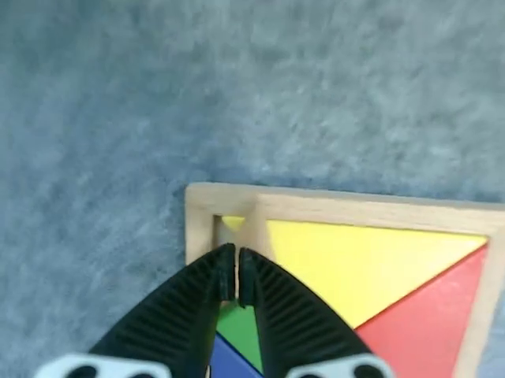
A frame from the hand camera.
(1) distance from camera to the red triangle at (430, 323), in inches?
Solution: 5.4 inches
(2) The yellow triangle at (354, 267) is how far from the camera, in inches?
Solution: 5.2 inches
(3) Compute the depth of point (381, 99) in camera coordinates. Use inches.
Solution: 4.9 inches
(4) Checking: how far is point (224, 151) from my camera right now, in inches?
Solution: 5.3 inches
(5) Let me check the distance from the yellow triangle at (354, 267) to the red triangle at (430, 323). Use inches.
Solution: 1.5 inches
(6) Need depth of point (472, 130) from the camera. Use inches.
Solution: 4.9 inches
